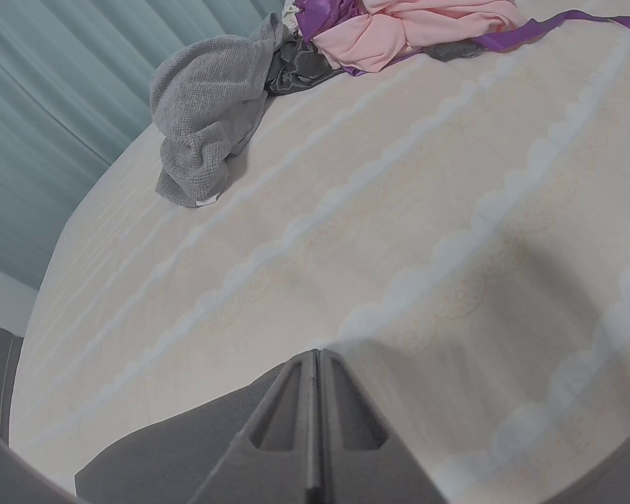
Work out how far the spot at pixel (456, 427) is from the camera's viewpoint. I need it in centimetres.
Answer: 7.8
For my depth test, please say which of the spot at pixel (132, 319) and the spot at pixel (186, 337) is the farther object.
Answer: spot at pixel (132, 319)
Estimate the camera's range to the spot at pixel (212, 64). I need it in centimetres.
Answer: 22.8
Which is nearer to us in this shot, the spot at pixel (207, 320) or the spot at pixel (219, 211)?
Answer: spot at pixel (207, 320)
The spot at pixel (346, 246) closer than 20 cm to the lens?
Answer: Yes.
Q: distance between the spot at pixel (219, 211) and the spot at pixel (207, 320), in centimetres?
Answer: 10.1
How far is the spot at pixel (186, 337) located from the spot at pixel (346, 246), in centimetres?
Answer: 13.1
